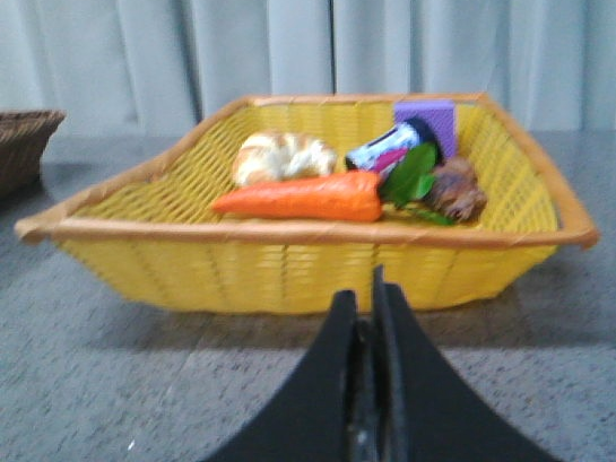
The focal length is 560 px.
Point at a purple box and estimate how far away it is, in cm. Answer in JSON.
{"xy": [437, 112], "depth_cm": 53.9}
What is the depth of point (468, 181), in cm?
45.3
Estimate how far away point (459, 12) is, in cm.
72.3
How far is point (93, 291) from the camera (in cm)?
37.5
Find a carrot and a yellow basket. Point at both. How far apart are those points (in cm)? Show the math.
Carrot: at (345, 195), depth ≈ 43.6 cm
Yellow basket: at (144, 229), depth ≈ 27.2 cm
Offset across the image ≈ 9.5 cm
Depth offset = 43.6 − 27.2 = 16.4 cm
Distance = √(offset across the image² + depth offset²) = √(9.5² + 16.4²) = 19.0 cm
